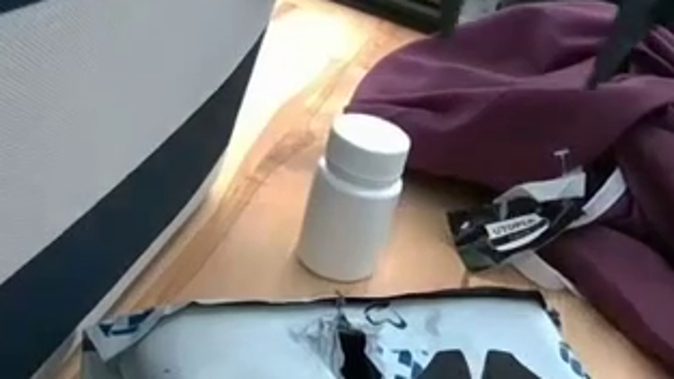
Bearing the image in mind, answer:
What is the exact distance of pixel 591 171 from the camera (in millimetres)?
410

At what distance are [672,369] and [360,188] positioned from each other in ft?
0.610

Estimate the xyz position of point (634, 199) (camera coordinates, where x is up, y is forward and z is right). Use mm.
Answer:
(-5, 396, 175)

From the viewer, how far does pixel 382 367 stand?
0.222m

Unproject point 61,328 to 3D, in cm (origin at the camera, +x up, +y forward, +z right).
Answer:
(-4.3, 22.0, -8.4)

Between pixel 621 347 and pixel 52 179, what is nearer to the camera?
pixel 52 179

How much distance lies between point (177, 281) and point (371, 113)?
18.2 cm

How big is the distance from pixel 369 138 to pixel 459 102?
13.5 cm

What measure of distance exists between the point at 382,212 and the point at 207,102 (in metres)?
0.096

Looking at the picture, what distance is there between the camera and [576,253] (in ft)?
1.245

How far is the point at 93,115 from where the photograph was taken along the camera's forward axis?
0.529 feet

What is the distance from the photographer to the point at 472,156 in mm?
418

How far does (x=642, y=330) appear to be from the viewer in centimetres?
34.1

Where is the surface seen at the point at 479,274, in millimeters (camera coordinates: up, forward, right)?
(-47, 375, 78)

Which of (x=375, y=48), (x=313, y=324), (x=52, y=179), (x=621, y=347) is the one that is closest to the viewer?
(x=52, y=179)

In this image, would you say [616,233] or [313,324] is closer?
[313,324]

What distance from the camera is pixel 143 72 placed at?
180 millimetres

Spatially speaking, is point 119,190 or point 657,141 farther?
point 657,141

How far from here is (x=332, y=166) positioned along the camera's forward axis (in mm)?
310

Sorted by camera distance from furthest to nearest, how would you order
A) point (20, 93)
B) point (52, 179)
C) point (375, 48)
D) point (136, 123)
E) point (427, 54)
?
1. point (375, 48)
2. point (427, 54)
3. point (136, 123)
4. point (52, 179)
5. point (20, 93)

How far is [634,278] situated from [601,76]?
5.28 inches

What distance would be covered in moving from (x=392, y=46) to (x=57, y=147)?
55.5 centimetres

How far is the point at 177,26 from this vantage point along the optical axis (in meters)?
0.190
